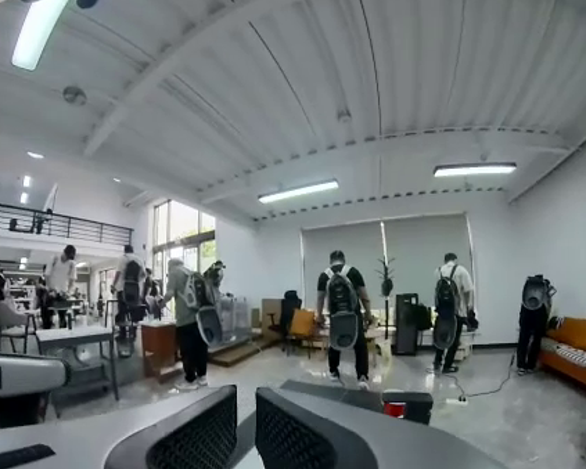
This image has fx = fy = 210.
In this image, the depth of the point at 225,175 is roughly 10 ft.
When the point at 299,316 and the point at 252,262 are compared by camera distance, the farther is the point at 252,262.
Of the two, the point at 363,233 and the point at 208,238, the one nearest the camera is the point at 363,233.
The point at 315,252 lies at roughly 16 ft from the camera.
